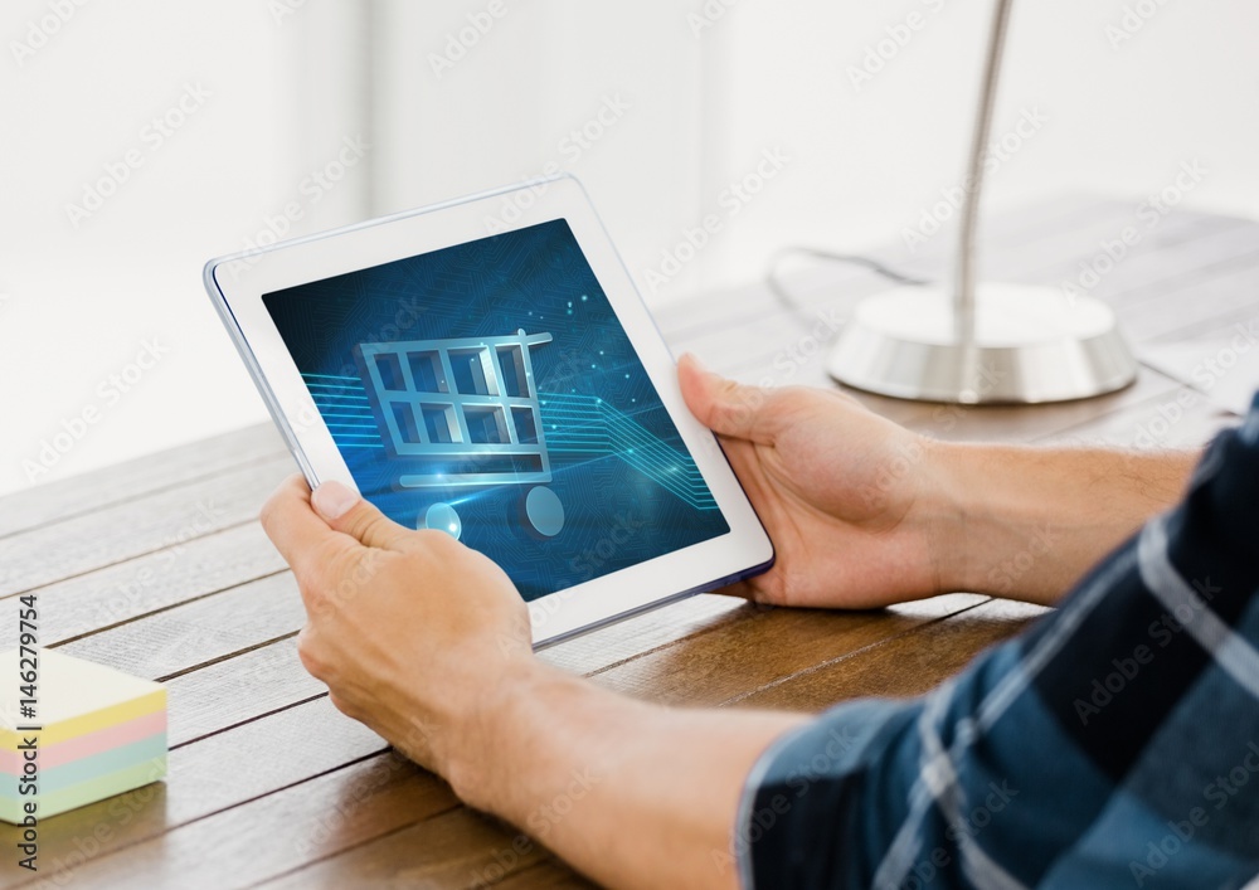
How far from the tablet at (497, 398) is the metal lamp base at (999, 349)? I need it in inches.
17.0 inches
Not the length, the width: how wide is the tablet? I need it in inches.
6.8 inches
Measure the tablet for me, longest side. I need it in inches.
10.3 inches
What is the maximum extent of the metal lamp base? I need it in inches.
6.8 inches
